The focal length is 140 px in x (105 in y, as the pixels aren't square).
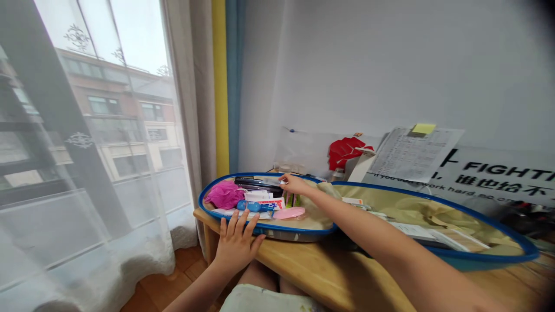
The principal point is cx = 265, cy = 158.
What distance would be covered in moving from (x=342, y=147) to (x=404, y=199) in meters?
0.377

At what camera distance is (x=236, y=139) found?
809mm

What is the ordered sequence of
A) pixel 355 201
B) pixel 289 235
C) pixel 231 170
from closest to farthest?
pixel 289 235, pixel 355 201, pixel 231 170

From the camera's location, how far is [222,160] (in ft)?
2.511

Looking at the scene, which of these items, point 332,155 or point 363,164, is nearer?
point 363,164

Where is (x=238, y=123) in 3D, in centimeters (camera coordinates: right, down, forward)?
(-15.6, -27.4, 79.7)

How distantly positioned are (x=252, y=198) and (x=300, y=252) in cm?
23.3

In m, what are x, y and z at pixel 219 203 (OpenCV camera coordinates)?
(-0.140, 0.182, 0.419)

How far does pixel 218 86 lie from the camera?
0.582 m

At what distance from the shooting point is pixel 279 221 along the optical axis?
367 millimetres

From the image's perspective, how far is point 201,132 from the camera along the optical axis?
0.622 meters

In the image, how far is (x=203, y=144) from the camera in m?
0.653

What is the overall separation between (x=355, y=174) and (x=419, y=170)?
246 millimetres

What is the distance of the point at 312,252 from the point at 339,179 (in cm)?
52.2

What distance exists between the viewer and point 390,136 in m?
0.619

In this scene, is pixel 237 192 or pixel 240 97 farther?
pixel 240 97

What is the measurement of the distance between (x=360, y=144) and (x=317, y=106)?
0.576 meters

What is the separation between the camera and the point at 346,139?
71.3 centimetres

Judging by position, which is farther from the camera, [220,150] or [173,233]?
[173,233]

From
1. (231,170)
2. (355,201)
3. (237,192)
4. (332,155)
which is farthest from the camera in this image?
(231,170)

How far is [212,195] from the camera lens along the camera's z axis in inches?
16.72

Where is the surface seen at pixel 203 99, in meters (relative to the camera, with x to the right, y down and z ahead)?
(-0.253, -0.328, 0.567)

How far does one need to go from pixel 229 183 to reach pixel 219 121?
404 mm
